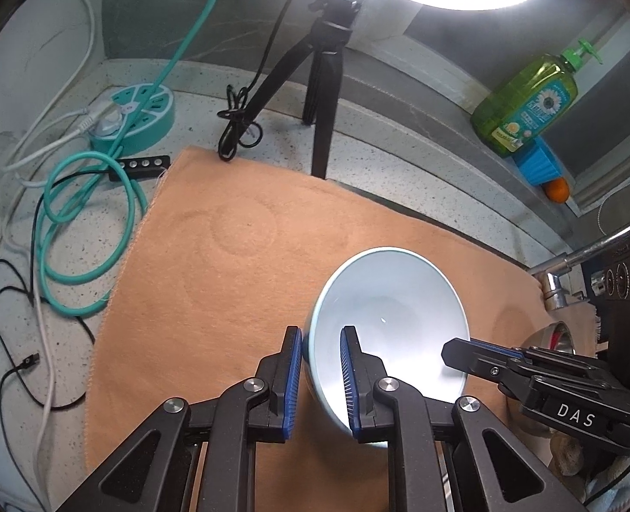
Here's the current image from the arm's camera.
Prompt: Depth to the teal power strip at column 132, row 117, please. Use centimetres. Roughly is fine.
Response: 20 centimetres

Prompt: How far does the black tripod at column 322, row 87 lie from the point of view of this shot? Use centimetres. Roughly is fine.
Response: 18 centimetres

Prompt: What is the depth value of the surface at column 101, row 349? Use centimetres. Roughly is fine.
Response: 13 centimetres

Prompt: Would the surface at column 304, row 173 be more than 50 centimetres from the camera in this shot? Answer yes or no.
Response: No

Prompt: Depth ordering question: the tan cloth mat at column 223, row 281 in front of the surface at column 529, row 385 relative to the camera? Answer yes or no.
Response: No

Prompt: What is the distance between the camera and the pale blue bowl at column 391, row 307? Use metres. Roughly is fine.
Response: 0.16 metres

